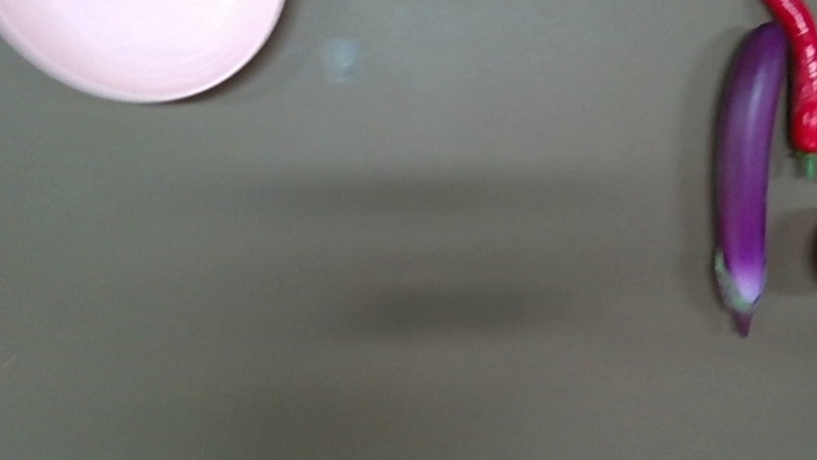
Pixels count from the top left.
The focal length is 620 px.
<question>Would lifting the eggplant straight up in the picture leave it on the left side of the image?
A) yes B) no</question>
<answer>B</answer>
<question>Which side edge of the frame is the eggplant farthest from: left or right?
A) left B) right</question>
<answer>A</answer>
